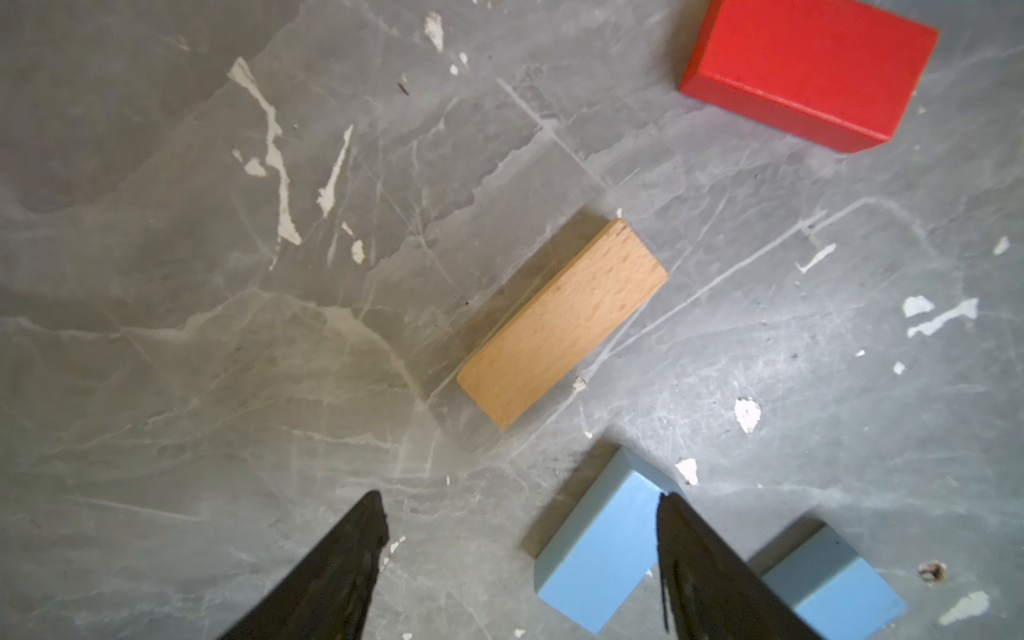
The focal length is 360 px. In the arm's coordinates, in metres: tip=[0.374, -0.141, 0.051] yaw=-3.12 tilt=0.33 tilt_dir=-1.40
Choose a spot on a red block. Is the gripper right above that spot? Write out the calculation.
Red block: pixel (816, 68)
Where the gripper would land: (519, 432)
Error right in the image ≈ 0.087 m
Error up in the image ≈ 0.113 m
Image right, in the arm's axes = (cos(yaw), sin(yaw)) = (cos(-3.12), sin(-3.12)) = (-1.000, -0.022)
Image up, in the arm's axes = (-sin(yaw), cos(yaw)) = (0.022, -1.000)
Move = error right · image right + error up · image up = 0.087 · (-1.000, -0.022) + 0.113 · (0.022, -1.000) = (-0.085, -0.115) m
Target = tip + move = (0.374, -0.141) + (-0.085, -0.115) = (0.289, -0.256) m
Distance to move = √((-0.085)² + (-0.115)²) = 0.143 m
Lined up (within 0.02 m)? 0.143 ≥ 0.02, so no
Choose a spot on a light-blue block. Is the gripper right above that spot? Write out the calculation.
Light-blue block: pixel (599, 556)
Where the gripper would land: (519, 432)
Error right in the image ≈ 0.029 m
Error up in the image ≈ -0.038 m
Image right, in the arm's axes = (cos(yaw), sin(yaw)) = (cos(-3.12), sin(-3.12)) = (-1.000, -0.022)
Image up, in the arm's axes = (-sin(yaw), cos(yaw)) = (0.022, -1.000)
Move = error right · image right + error up · image up = 0.029 · (-1.000, -0.022) + (-0.038) · (0.022, -1.000) = (-0.030, 0.037) m
Target = tip + move = (0.374, -0.141) + (-0.030, 0.037) = (0.344, -0.104) m
Distance to move = √((-0.030)² + 0.037²) = 0.048 m
Lined up (within 0.02 m)? 0.048 ≥ 0.02, so no
